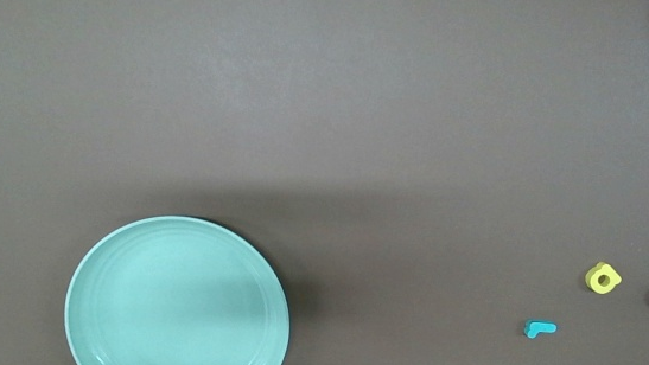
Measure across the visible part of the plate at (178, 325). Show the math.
True size: about 19.7 cm
Edges: (65, 320), (288, 320)
Size in pixels = 288 - 65 = 223 px
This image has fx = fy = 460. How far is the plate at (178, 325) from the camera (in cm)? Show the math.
Depth = focal length * true size / size in pixels = 460 * 19.7 / 223 = 40.6 cm
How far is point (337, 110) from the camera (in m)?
0.391
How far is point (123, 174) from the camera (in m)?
0.403
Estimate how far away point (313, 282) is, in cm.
42.2
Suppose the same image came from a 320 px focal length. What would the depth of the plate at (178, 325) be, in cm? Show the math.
Depth = focal length * true size / size in pixels = 320 * 19.7 / 223 = 28.3 cm
